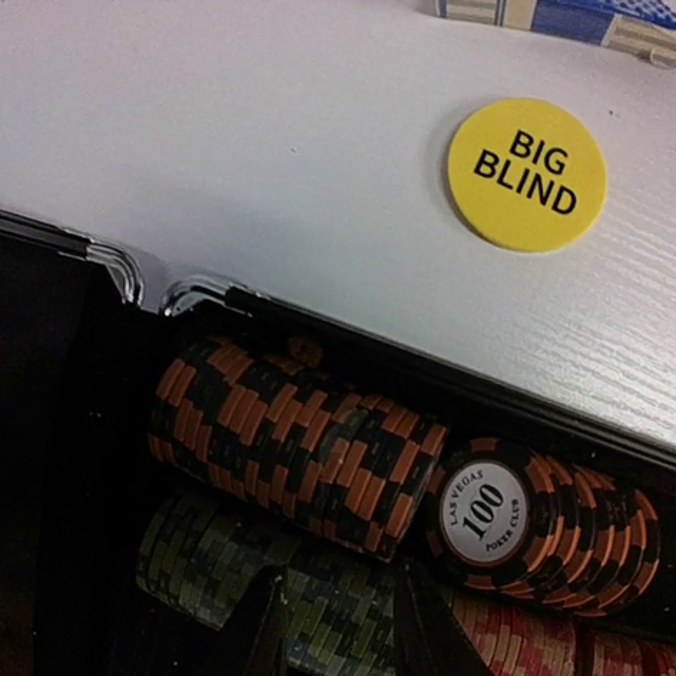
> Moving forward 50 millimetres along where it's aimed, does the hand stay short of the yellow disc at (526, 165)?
yes
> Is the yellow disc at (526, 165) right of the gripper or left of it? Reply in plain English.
In this image, the yellow disc at (526, 165) sits on the gripper's right.
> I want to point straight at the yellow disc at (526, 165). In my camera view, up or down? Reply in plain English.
In the wrist camera image, pointing straight at the yellow disc at (526, 165) requires the gripper to move up.
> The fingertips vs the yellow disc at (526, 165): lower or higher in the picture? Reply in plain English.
In the picture, the fingertips appear lower than the yellow disc at (526, 165).
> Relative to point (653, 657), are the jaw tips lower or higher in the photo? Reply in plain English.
In the photo, the jaw tips appear higher than point (653, 657).
